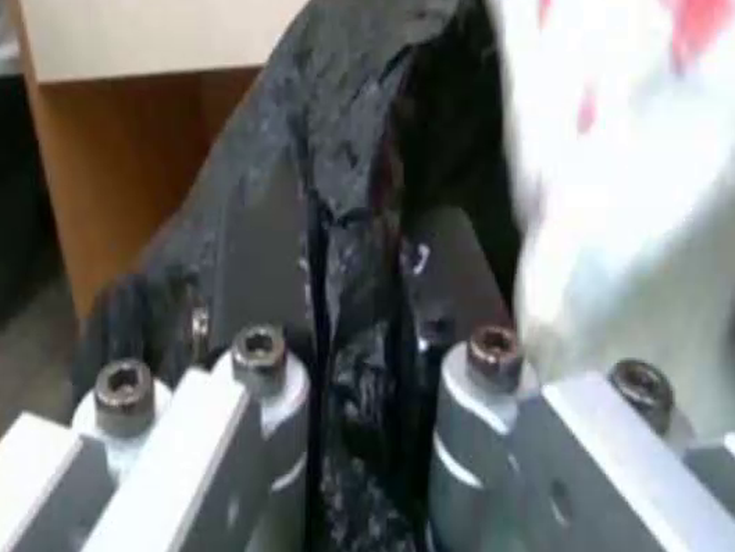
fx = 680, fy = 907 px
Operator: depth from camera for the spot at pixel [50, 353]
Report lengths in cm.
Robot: 79.7
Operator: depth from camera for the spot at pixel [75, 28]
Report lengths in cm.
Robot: 58.2
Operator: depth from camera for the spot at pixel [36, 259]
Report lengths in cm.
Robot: 95.5
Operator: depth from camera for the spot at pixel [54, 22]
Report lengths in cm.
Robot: 58.5
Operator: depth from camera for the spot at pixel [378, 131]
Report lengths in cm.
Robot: 10.7
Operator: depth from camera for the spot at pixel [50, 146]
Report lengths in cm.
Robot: 63.5
